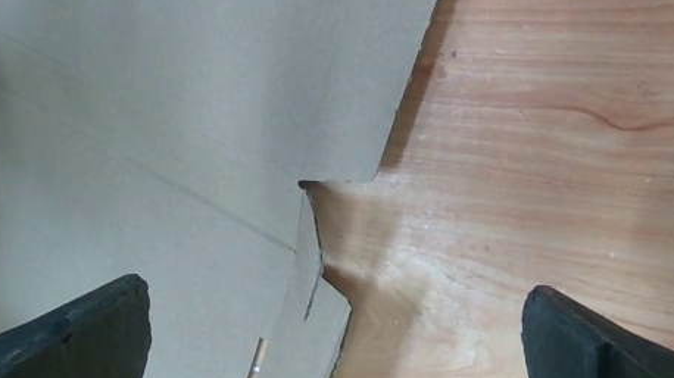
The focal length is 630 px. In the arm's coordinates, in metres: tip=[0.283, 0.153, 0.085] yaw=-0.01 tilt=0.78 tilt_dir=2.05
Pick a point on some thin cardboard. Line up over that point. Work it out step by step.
Thin cardboard: pixel (199, 2)
Spot straight below the gripper: (436, 228)
Offset right in the image ≈ -0.092 m
Offset up in the image ≈ 0.079 m
Image right, in the arm's axes = (cos(yaw), sin(yaw)) = (cos(-0.01), sin(-0.01)) = (1.000, -0.010)
Image up, in the arm's axes = (-sin(yaw), cos(yaw)) = (0.010, 1.000)
Move = offset right · image right + offset up · image up = -0.092 · (1.000, -0.010) + 0.079 · (0.010, 1.000) = (-0.091, 0.080) m
Goal = tip + move = (0.283, 0.153) + (-0.091, 0.080) = (0.192, 0.233) m
Distance to move = √((-0.091)² + 0.080²) = 0.121 m
Lined up to begin with (within 0.02 m)? 0.121 ≥ 0.02, so no
